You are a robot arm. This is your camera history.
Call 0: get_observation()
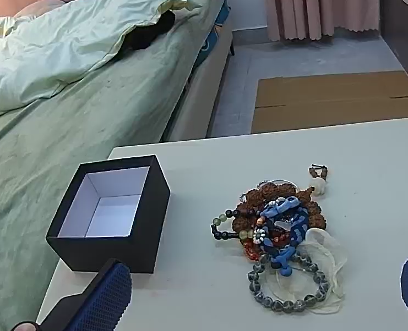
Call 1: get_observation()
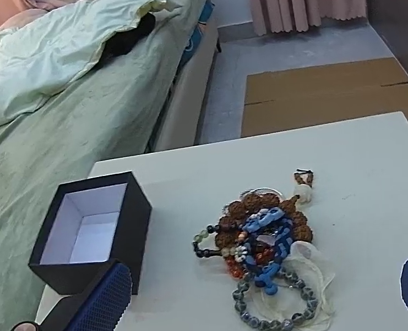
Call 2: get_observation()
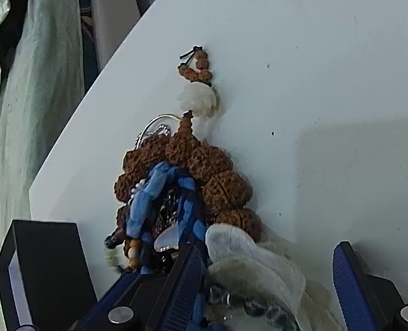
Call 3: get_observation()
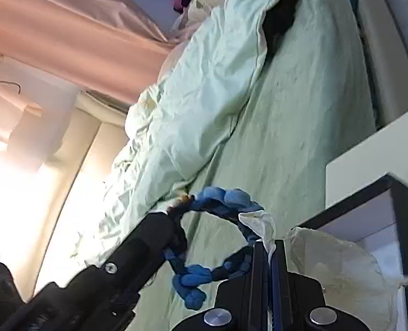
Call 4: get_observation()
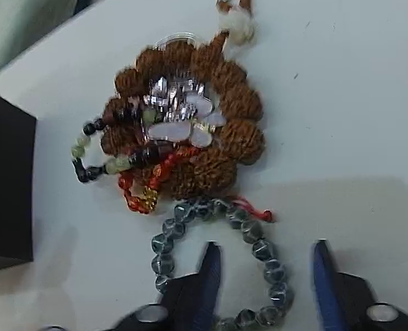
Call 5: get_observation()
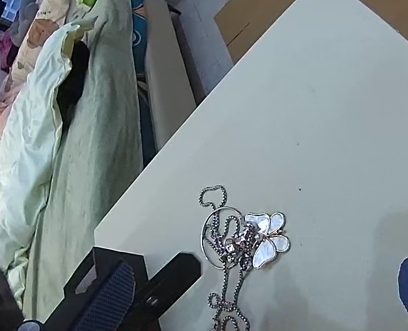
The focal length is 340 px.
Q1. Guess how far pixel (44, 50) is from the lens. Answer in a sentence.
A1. Pixel (44, 50) has a depth from the camera of 883 mm.

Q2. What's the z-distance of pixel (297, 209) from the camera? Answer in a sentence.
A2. The camera sees pixel (297, 209) at a depth of 224 mm.

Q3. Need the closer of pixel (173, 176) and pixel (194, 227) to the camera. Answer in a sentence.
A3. Out of pixel (173, 176) and pixel (194, 227), closest to the camera is pixel (194, 227).

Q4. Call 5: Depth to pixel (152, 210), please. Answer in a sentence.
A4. The photo places pixel (152, 210) at a depth of 377 mm.

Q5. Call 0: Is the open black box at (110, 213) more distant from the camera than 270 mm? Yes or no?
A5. yes

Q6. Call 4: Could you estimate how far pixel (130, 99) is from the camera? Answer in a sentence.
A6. Pixel (130, 99) is at a depth of 191 mm.

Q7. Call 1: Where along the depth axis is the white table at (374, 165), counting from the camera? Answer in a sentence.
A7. The distance from the camera to the white table at (374, 165) is 342 mm.

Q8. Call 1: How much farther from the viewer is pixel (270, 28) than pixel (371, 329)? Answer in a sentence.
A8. Along the optical axis, pixel (270, 28) is offset behind pixel (371, 329) by 1478 mm.

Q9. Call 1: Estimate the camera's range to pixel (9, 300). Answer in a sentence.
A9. Relative to the camera, pixel (9, 300) sits at a depth of 363 mm.

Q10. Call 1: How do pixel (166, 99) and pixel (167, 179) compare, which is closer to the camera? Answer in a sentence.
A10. In the comparison between pixel (166, 99) and pixel (167, 179), the closer to the camera is pixel (167, 179).

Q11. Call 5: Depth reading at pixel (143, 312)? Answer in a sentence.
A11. Relative to the camera, pixel (143, 312) sits at a depth of 170 mm.

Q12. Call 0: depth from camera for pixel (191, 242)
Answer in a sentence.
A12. The photo places pixel (191, 242) at a depth of 356 mm.

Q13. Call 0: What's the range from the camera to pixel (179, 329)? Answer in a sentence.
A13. From where the picture was taken, pixel (179, 329) is about 281 mm away.

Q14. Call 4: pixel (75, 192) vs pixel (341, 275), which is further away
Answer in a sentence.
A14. Checking pixel (75, 192) against pixel (341, 275), the farther from the camera turns out to be pixel (75, 192).

